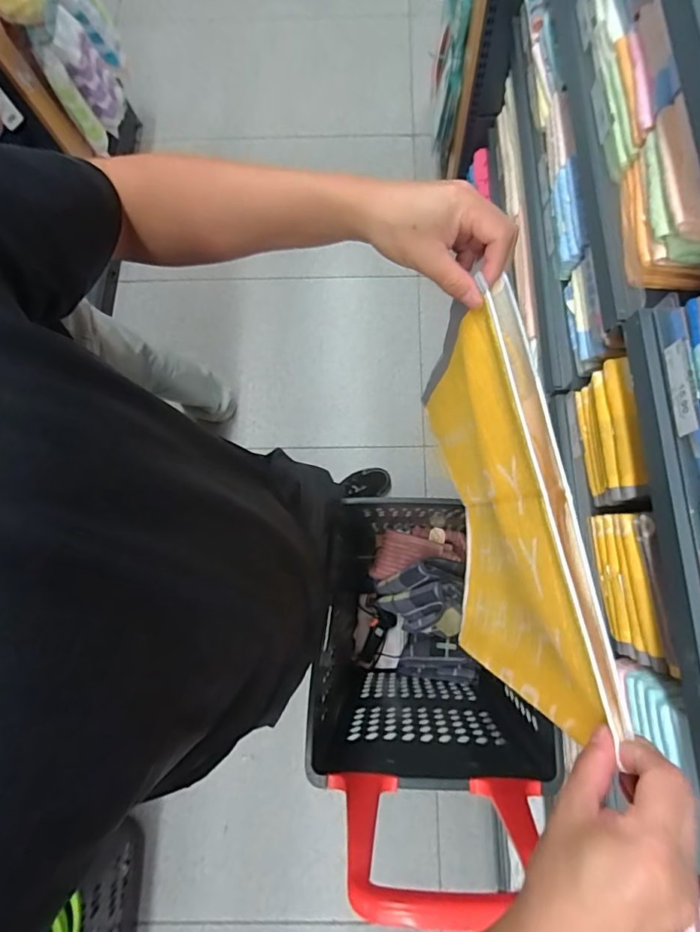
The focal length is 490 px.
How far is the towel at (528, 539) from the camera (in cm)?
50.4
